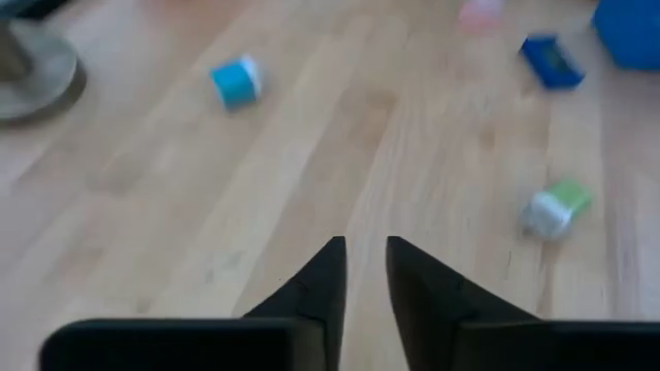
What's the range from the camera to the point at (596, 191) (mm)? around 271 millimetres
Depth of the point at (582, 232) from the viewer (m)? around 0.251 metres
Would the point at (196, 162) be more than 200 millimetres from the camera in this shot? yes
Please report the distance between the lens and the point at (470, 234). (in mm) around 243 millimetres
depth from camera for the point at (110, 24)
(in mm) around 327 millimetres
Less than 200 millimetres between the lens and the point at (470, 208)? no
